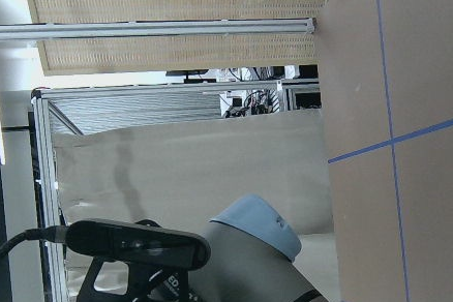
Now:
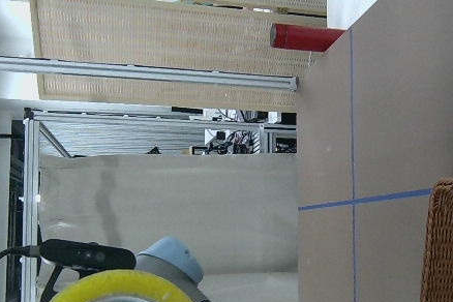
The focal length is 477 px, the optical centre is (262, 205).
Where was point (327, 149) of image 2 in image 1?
[356, 87]
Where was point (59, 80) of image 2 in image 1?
[60, 49]
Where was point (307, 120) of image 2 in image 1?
[330, 61]
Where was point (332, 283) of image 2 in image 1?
[375, 235]
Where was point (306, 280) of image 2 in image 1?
[344, 236]
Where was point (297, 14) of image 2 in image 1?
out of view
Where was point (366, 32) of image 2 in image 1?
out of view
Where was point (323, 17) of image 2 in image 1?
out of view
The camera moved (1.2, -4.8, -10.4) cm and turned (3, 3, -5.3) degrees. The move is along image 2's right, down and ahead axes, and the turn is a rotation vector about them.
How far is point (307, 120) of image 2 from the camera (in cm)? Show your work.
Match in image 1: (330, 61)
Lens distortion: small
Without the rotation = (330, 61) rotated by (-3, -3, 5.3) degrees = (316, 94)
Parallax in y = 94 - 120 = -26 px
Pixels from centre = 94 - 205 = -111 px
Depth = (focal length * move down - pixels from centre * move ahead) / parallax = (477 * (-4.8) - (-111) * (-10.4)) / (-26) = (-2289.6 - 1154.4) / (-26) = -3444 / (-26) = 132.5 cm
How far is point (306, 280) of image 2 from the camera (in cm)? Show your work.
Match in image 1: (344, 236)
Lens distortion: small
Without the rotation = (344, 236) rotated by (-3, -3, 5.3) degrees = (315, 267)
Parallax in y = 267 - 280 = -13 px
Pixels from centre = 267 - 205 = 62 px
Depth = (focal length * move down - pixels from centre * move ahead) / parallax = (477 * (-4.8) - 62 * (-10.4)) / (-13) = (-2289.6 - (-644.8)) / (-13) = -1644.8 / (-13) = 126.5 cm
